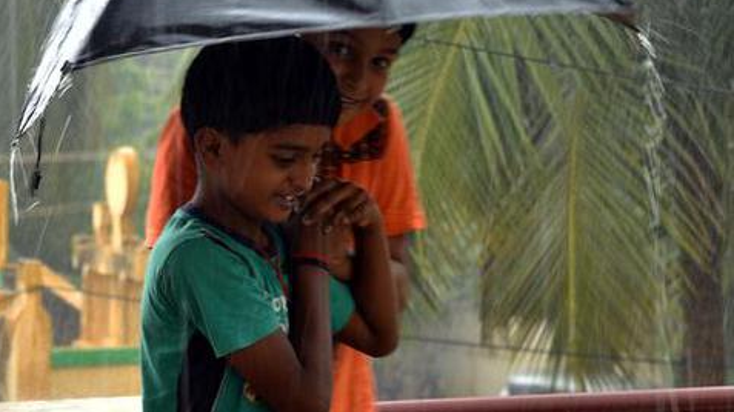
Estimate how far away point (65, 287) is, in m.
20.91
